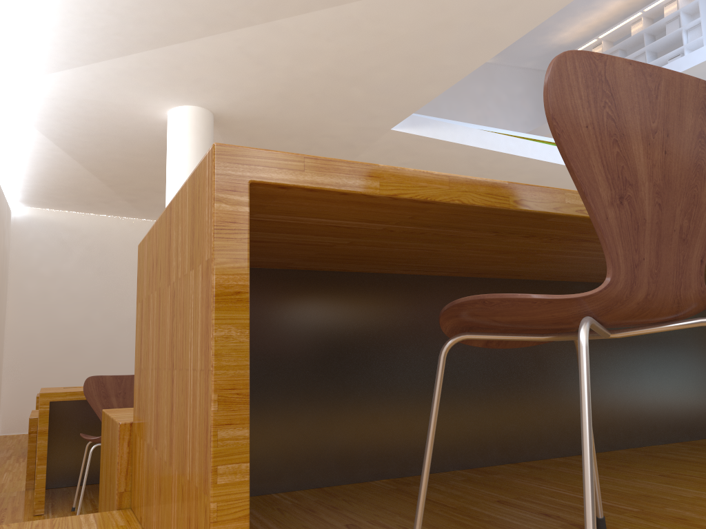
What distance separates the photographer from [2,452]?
6.70m

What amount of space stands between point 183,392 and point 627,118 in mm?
715

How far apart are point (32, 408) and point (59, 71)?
5526 millimetres

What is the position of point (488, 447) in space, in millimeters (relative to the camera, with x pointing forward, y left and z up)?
(1791, -397, -536)

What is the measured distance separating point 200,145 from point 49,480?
123 inches

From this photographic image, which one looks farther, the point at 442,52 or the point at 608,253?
the point at 442,52

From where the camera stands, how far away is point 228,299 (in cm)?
78

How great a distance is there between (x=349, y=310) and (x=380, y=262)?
0.65 ft

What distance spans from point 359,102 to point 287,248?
4806mm

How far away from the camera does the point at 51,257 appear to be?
8.97 m

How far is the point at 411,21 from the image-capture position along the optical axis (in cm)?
462

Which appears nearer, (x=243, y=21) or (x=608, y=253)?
(x=608, y=253)

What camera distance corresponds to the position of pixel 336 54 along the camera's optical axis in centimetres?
499

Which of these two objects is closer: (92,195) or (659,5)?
(92,195)

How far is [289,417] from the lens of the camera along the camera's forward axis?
1.54 metres

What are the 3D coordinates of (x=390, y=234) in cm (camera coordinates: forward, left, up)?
(118, -7, 6)

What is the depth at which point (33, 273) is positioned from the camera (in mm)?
8841

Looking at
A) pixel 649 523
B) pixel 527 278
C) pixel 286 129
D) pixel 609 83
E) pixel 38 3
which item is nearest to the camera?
pixel 609 83

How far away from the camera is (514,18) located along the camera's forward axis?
4678mm

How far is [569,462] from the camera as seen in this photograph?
1814mm

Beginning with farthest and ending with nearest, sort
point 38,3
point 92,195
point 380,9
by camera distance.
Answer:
point 92,195, point 380,9, point 38,3

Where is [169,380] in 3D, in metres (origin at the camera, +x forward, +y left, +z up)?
(1.01, 0.30, -0.19)

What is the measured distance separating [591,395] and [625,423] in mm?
175
